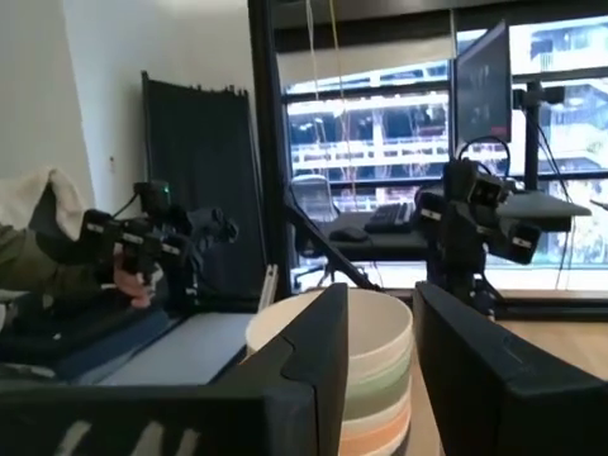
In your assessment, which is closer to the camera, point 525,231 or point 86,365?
point 525,231

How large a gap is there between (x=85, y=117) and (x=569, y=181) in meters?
3.879

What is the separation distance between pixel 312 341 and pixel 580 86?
425.3 centimetres

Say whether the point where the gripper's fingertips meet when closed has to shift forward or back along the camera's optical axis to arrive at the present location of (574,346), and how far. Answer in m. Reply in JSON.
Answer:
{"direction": "forward", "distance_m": 0.516}

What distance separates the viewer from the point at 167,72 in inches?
142.04

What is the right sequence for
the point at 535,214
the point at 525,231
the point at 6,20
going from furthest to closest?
the point at 6,20 > the point at 535,214 > the point at 525,231

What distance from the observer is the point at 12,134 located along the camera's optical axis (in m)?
2.855

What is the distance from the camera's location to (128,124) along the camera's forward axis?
10.417 feet

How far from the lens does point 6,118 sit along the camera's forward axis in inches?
111.91

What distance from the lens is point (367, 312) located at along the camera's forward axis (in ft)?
1.372

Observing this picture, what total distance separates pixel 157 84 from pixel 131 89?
0.871ft

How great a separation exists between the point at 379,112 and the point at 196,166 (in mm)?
1753

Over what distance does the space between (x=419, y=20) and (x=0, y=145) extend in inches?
133.39

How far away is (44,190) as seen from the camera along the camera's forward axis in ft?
5.947

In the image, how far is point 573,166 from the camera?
346.0 cm

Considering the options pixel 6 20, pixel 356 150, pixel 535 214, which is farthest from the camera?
pixel 356 150

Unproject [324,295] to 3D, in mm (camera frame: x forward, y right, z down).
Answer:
(96, 5, 16)

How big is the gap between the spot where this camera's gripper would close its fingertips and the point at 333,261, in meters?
0.751

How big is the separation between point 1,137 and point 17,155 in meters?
0.141

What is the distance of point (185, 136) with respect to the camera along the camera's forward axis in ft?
11.353

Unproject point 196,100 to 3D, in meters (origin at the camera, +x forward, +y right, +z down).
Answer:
(3.569, -0.887, -1.071)

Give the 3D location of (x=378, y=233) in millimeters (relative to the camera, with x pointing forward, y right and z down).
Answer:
(1305, 241, 18)

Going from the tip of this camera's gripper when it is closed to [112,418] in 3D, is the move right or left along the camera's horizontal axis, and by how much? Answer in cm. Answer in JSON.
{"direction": "left", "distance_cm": 3.8}

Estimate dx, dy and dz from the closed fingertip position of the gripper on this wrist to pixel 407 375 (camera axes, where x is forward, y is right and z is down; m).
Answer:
(0.241, 0.068, 0.109)

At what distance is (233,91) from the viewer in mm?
3675

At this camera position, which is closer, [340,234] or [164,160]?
[340,234]

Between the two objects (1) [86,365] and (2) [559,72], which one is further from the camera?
(2) [559,72]
